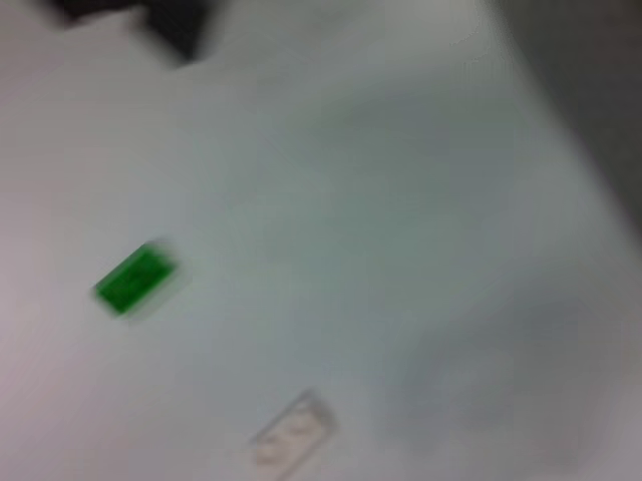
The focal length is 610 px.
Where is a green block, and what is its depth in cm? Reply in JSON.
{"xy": [141, 273], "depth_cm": 27.0}
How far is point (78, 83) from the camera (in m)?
0.328
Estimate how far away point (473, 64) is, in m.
0.286
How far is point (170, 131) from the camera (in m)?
0.305
